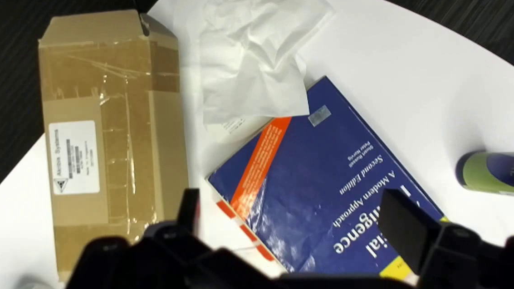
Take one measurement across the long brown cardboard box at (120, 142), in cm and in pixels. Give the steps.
True span ≈ 13.9 cm
Edge pixels: (47, 149), (184, 137)
Span in the image = √((184 − 47)² + (149 − 137)²) = 138 px
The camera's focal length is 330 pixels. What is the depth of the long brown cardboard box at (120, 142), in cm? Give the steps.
Depth = focal length × true span / span in the image = 330 × 13.9 / 138 = 33.2 cm
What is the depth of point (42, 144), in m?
0.38
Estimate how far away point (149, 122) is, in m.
0.34
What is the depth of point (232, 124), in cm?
40.8
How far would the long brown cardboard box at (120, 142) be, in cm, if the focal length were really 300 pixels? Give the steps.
Depth = focal length × true span / span in the image = 300 × 13.9 / 138 = 30.2 cm
